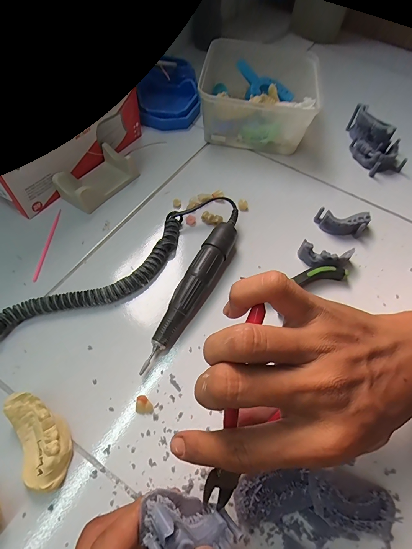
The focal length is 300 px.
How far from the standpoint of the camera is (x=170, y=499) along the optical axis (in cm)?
17.2

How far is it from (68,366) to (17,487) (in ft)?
0.287

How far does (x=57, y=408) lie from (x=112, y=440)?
0.053 m

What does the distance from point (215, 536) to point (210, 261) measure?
20.5 cm

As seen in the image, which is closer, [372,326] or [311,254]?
[372,326]

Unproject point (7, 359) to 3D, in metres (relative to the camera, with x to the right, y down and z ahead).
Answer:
(-0.175, 0.075, 0.260)

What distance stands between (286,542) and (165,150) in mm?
432

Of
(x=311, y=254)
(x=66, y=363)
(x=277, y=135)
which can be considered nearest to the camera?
(x=66, y=363)

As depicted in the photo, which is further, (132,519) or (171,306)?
(171,306)

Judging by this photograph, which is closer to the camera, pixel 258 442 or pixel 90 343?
pixel 258 442

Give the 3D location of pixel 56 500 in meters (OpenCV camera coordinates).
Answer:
(-0.107, 0.163, 0.213)

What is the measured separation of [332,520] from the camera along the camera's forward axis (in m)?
0.206

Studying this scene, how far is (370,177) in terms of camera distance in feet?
1.327

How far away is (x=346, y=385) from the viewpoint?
153 mm

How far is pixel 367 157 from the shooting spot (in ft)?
1.335

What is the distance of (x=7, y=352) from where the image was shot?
0.865 ft

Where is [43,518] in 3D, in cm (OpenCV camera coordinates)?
(-11.4, 17.1, 20.8)

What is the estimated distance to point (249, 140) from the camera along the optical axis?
40.6cm

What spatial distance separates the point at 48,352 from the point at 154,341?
0.318 ft

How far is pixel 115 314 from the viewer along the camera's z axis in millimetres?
286

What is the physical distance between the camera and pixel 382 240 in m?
0.352

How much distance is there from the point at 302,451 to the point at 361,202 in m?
0.334

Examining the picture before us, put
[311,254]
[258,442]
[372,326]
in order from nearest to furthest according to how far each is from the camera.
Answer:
1. [258,442]
2. [372,326]
3. [311,254]
